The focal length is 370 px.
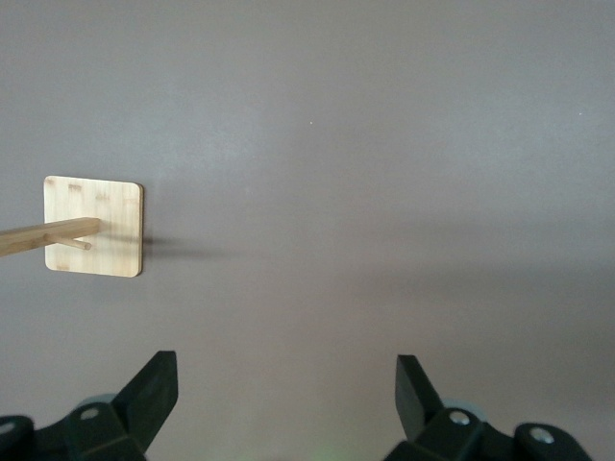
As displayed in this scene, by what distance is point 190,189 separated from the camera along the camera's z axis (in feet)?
2.015

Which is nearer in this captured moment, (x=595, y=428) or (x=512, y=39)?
(x=512, y=39)

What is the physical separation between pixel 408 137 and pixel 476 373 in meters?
0.423

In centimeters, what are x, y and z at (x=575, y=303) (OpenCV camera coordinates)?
(45.4, 11.9, 63.3)

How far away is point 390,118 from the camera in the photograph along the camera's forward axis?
59.6 centimetres

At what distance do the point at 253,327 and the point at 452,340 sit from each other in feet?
1.132

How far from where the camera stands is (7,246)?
425 mm

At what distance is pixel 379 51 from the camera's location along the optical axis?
22.93 inches

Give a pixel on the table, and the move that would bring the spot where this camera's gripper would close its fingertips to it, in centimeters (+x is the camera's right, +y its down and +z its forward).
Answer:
[286, 369], offset (-3.1, 17.4, 48.8)

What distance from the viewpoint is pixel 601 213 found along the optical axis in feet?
2.010

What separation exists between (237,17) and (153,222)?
0.355m

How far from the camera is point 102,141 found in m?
0.605

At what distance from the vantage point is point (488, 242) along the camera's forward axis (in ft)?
2.035

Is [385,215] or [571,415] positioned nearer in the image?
[385,215]

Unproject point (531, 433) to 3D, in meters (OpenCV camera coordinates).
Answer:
(0.058, 0.052, 0.097)

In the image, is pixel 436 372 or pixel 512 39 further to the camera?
pixel 436 372

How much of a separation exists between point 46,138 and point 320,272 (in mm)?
502

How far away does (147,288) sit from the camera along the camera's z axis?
25.08 inches
